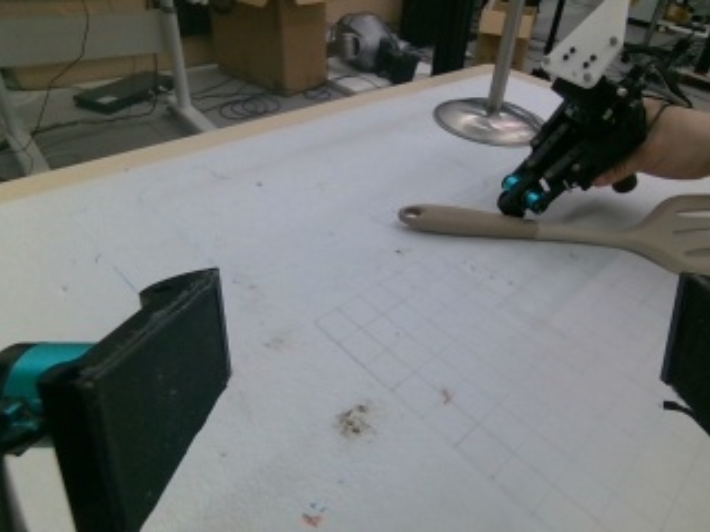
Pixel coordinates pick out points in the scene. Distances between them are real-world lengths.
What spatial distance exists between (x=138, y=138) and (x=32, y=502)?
1.92 metres

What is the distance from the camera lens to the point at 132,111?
2.10 m

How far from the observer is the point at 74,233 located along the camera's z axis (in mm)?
375

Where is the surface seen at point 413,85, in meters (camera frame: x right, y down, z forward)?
(0.088, -0.267, 0.702)

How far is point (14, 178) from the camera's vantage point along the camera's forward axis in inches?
63.29

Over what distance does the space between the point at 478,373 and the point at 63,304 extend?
0.26 meters

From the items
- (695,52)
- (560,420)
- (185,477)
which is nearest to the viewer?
(185,477)

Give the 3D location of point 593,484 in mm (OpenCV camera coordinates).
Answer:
(120, 110, 230)

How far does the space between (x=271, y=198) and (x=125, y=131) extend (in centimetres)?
178.9

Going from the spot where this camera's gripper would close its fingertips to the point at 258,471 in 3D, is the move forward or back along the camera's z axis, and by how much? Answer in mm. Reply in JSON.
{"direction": "forward", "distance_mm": 122}

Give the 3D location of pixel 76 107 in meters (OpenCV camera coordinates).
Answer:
(-1.151, -0.661, 2.087)

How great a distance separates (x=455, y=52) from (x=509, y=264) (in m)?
1.45

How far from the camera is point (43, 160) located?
1605 millimetres

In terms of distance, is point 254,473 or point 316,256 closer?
point 254,473

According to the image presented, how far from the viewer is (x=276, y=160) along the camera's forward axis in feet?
1.59

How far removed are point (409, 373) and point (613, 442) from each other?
4.63 inches

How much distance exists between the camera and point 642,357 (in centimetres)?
29.8

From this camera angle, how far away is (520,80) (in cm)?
75.7

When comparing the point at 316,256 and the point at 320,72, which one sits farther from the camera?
the point at 320,72

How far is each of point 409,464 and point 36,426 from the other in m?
0.20

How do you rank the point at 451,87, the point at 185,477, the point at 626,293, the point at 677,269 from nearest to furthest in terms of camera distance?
the point at 185,477 < the point at 626,293 < the point at 677,269 < the point at 451,87

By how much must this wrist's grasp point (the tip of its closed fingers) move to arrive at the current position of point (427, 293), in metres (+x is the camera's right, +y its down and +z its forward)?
(0.031, 0.013, 0.227)

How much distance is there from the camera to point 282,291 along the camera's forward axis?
13.12 inches

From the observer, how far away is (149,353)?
0.07 meters

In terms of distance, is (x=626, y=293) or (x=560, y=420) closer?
(x=560, y=420)

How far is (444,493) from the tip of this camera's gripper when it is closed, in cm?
15.5

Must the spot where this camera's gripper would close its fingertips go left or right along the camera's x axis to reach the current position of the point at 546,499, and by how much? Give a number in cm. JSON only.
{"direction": "right", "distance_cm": 7.2}
